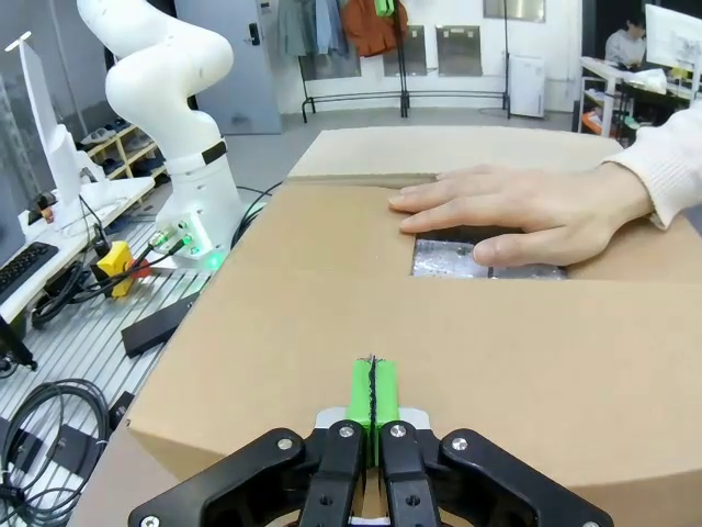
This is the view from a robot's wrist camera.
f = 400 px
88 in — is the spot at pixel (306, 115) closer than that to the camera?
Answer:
No.
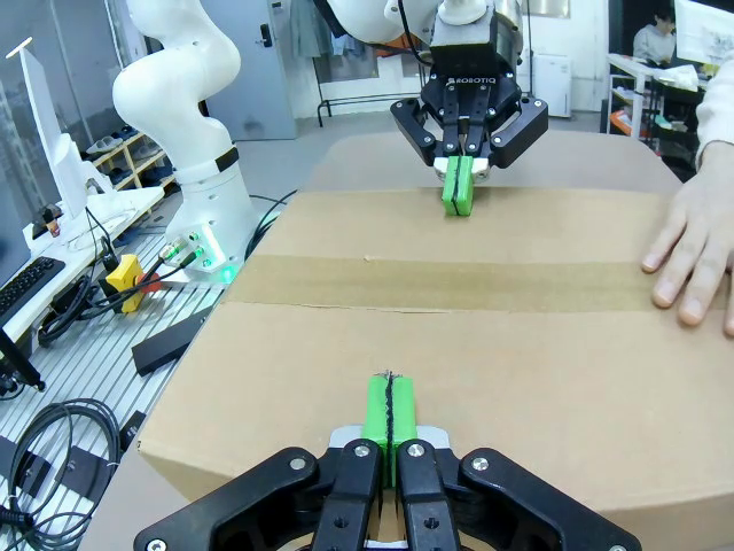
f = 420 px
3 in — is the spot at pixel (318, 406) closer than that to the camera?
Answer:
No.
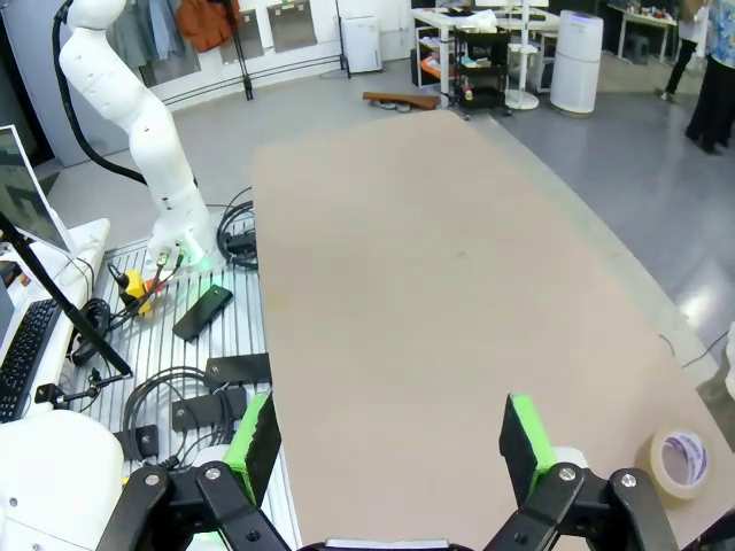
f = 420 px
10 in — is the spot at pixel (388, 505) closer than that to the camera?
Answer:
No.
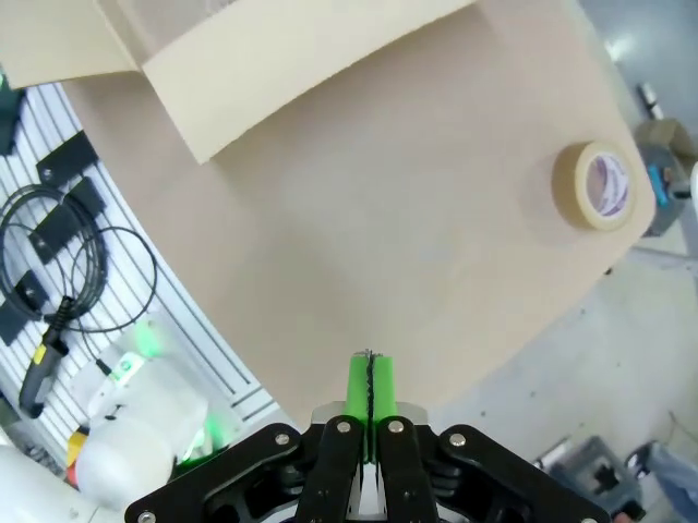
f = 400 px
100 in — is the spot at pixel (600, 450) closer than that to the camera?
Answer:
Yes.
